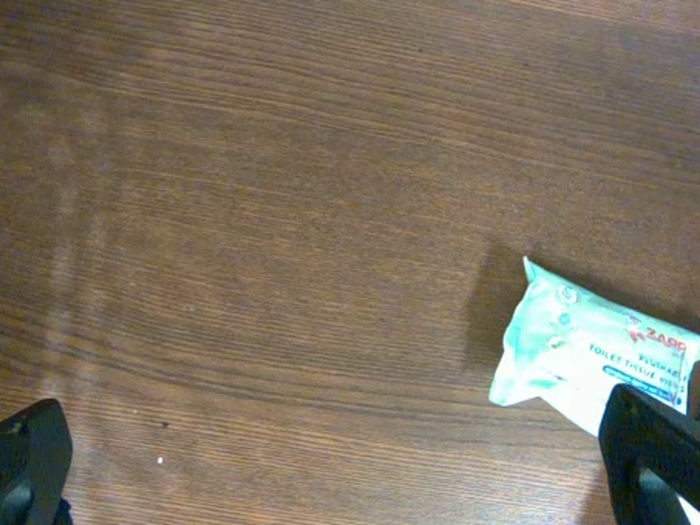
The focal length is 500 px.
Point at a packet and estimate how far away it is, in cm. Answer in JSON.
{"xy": [586, 345], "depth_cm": 26.5}
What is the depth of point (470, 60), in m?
0.318
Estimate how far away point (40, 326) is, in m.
0.282
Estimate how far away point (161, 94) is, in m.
0.304
